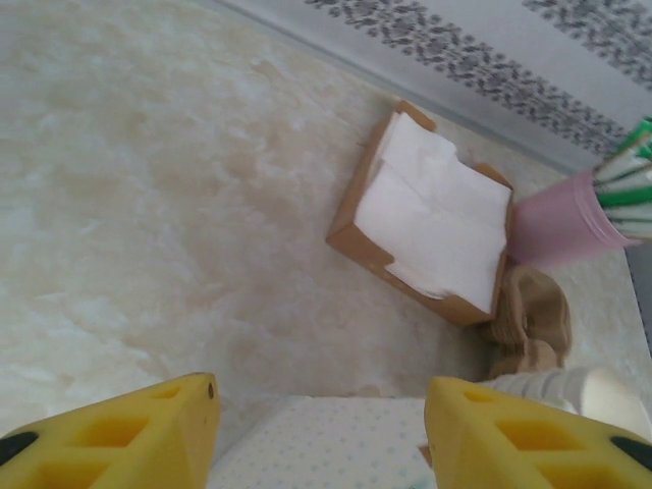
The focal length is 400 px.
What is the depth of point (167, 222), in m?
0.375
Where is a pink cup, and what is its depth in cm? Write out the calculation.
Pixel: (562, 226)
Edge pixels: (554, 185), (577, 259)
Size in pixels = √((577 − 554)² + (259 − 185)²) = 77 px
True size ≈ 9.9 cm
Depth = focal length × true size / size in pixels = 400 × 9.9 / 77 = 51.4 cm
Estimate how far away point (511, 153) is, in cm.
68.4
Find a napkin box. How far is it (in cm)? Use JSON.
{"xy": [344, 236], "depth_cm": 42.5}
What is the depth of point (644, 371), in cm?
66.3
